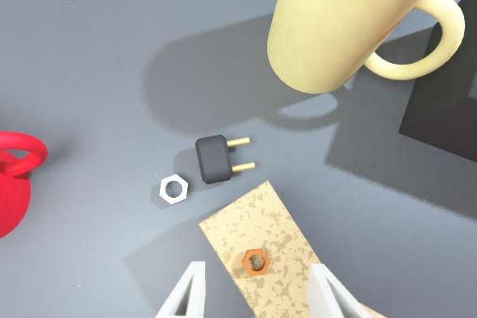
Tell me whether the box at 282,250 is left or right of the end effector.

Confirmed: right.

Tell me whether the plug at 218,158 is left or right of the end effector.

Confirmed: left.

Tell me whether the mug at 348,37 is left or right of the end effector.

Confirmed: right.

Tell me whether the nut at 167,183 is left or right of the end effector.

Confirmed: left.

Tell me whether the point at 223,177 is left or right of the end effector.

Confirmed: left.

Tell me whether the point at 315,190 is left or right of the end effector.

Confirmed: right.

